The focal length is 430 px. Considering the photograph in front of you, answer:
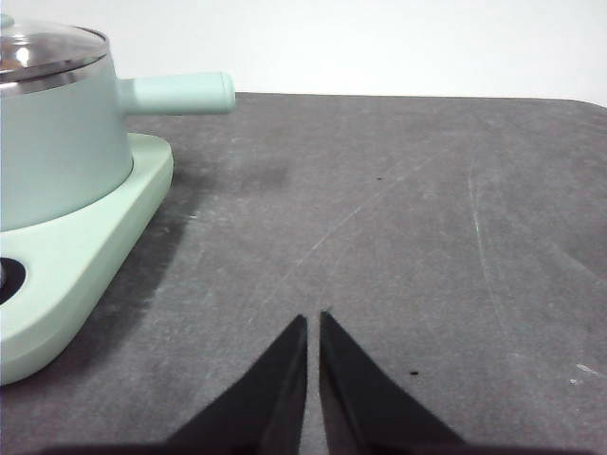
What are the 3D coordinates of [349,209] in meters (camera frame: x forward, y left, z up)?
(0.400, -0.036, 0.016)

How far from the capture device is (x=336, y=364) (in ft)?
0.299

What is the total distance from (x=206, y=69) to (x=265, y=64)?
9.3 centimetres

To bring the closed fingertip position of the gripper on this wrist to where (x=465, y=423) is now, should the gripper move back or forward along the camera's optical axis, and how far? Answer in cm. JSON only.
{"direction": "forward", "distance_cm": 10.2}

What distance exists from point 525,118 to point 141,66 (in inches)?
23.08

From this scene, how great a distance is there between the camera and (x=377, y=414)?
7.3cm

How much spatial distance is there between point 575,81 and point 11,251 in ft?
2.506

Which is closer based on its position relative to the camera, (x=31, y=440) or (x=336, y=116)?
(x=31, y=440)

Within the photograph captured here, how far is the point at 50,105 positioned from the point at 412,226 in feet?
0.926

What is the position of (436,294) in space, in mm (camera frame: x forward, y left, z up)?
(306, -90, -49)

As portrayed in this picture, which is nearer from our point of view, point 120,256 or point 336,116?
point 120,256

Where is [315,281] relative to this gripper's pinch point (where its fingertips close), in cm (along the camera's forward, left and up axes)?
(19.2, -0.2, -1.1)

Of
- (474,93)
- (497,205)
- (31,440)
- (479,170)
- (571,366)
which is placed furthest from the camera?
(474,93)

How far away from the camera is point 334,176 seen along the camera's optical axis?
0.453 m

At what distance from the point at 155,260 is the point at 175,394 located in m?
0.125

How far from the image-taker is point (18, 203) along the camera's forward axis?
26.0 cm

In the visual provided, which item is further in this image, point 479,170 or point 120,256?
point 479,170

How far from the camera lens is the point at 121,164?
1.028 ft

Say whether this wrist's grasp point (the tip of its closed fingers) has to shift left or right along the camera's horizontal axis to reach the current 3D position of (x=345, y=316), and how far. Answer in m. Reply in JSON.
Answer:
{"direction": "right", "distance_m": 0.022}

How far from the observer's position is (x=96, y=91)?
274mm

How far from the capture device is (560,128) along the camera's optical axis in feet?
1.945

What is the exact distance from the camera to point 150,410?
22.6 centimetres

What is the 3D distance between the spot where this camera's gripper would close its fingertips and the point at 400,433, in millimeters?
57

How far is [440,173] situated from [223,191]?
0.763 ft

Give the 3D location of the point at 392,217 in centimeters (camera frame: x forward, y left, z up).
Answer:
(38.9, -7.4, 0.8)

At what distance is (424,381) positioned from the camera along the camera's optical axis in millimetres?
245

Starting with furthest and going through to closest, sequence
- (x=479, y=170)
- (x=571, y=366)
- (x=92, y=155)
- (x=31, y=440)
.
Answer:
(x=479, y=170)
(x=92, y=155)
(x=571, y=366)
(x=31, y=440)
